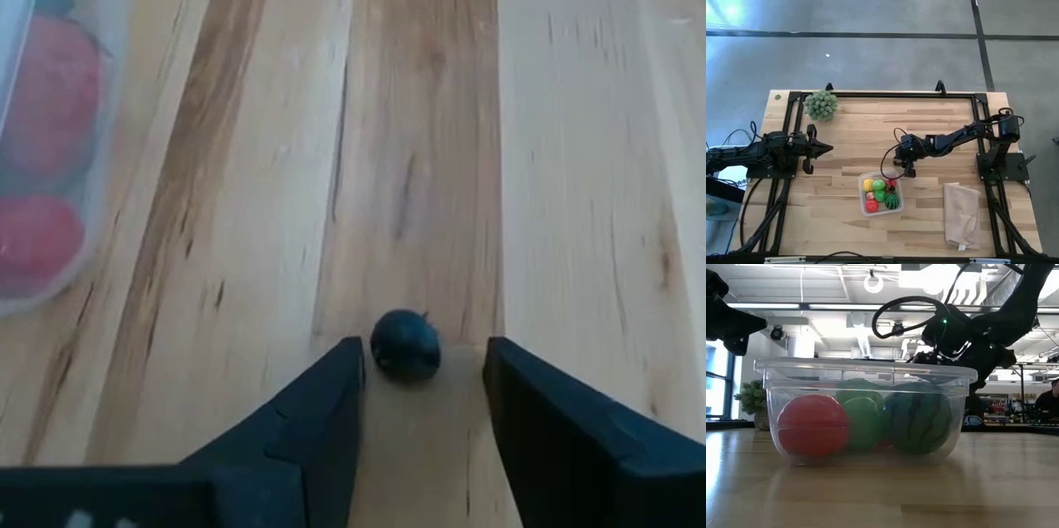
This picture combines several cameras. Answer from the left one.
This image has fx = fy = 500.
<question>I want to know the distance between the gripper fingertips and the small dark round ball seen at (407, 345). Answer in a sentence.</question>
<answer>Distance from the claw tips to the small dark round ball seen at (407, 345) is estimated at 0.7 cm.</answer>
